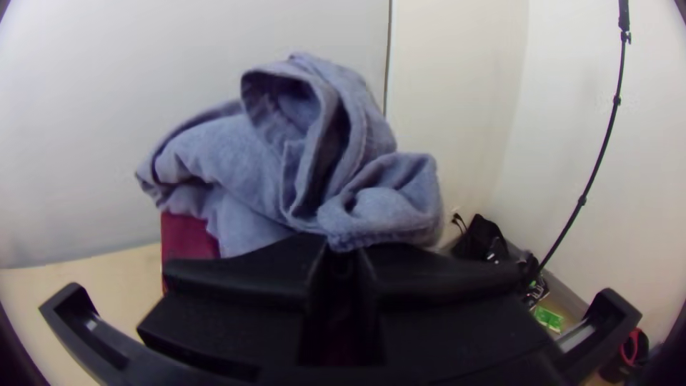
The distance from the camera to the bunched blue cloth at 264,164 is 0.108 m.
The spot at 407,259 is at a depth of 0.055 m.
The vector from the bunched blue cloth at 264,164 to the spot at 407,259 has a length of 0.077 m.
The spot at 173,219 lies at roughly 0.143 m from the camera.
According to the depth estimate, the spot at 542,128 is 0.971 m from the camera.
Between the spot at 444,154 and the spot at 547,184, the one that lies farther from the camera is the spot at 547,184.
